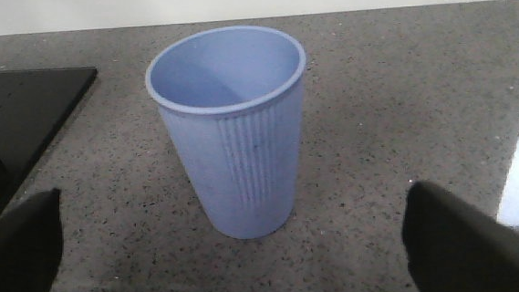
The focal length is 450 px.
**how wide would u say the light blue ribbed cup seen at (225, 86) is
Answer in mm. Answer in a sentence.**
Side to side, the width of the light blue ribbed cup seen at (225, 86) is about 70 millimeters.

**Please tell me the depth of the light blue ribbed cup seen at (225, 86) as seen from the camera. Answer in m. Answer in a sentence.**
Looking through the camera, the light blue ribbed cup seen at (225, 86) is about 0.272 meters away.

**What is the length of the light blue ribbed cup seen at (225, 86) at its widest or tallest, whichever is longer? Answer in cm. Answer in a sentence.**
The longest side of the light blue ribbed cup seen at (225, 86) is approximately 11.7 centimeters.

